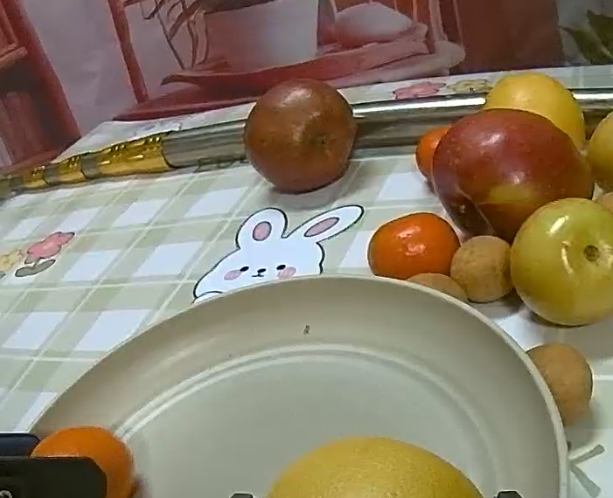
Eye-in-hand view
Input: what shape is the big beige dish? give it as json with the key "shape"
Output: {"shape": "round"}
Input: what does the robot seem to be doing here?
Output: it looks like it's moving fruit into or out of the dish.
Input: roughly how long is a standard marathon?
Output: a marathon is about 42.2 kilometers, or 26.2 miles.
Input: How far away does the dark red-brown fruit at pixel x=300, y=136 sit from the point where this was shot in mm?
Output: Estimated at 371 mm.
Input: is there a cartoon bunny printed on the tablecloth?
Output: yes, there's a white cartoon bunny on it.
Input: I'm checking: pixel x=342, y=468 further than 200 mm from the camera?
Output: No.
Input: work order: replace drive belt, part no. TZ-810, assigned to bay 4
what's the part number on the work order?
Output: it's TZ-810
